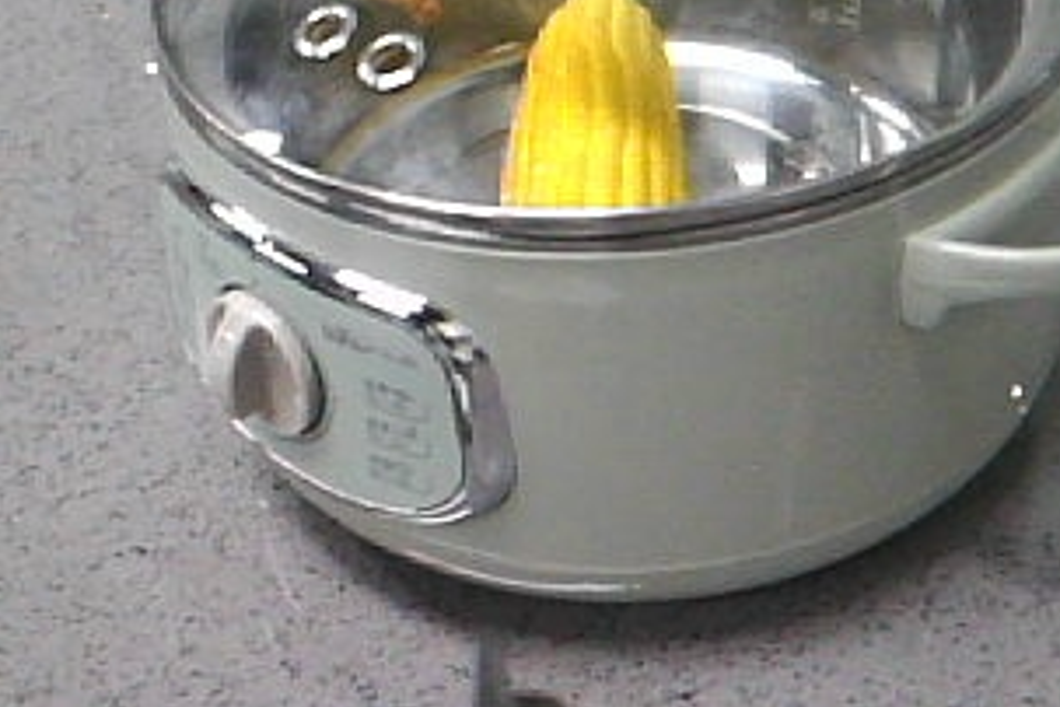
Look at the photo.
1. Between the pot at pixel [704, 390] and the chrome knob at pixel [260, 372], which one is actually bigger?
pot
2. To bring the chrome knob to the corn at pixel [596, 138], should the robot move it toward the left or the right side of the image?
right
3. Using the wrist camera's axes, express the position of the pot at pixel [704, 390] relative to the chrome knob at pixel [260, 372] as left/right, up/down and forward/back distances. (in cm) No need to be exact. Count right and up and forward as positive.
[10, 0, -3]
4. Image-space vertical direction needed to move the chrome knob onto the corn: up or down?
up
